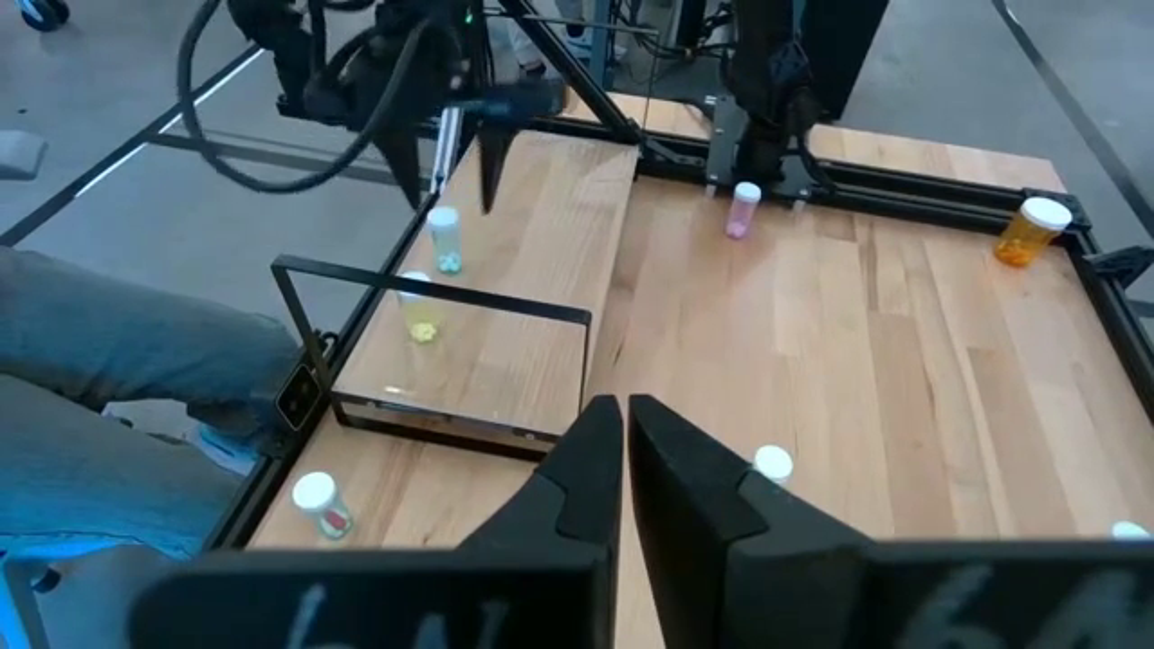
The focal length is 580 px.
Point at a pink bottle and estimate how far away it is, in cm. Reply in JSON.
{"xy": [740, 215], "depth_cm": 64.8}
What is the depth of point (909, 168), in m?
0.774
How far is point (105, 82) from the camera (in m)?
2.577
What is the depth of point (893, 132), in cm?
260.8
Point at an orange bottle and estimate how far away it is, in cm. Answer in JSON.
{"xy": [1032, 231], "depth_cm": 62.5}
